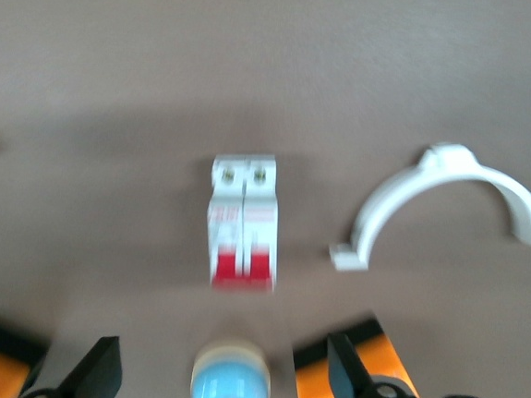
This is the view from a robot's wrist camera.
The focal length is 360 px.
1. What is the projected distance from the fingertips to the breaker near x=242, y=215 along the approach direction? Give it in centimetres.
~2.6 centimetres
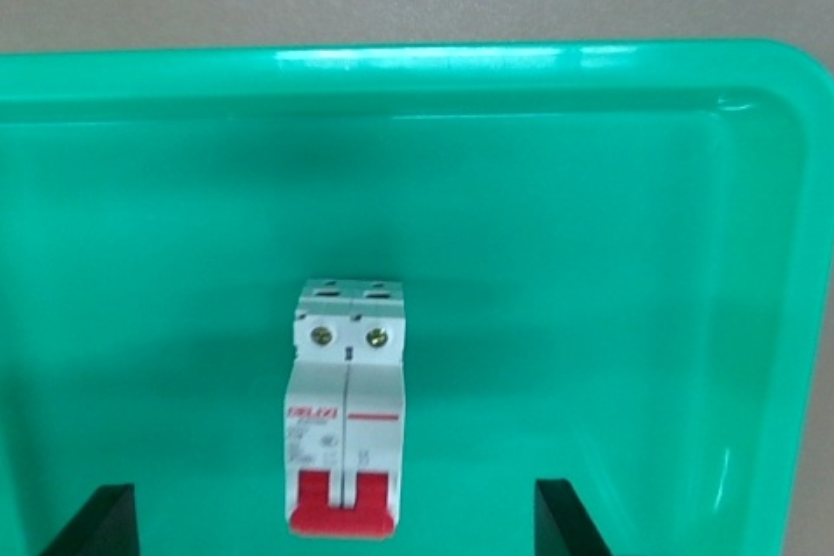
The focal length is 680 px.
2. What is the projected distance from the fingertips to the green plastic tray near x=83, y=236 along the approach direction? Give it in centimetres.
~9.5 centimetres
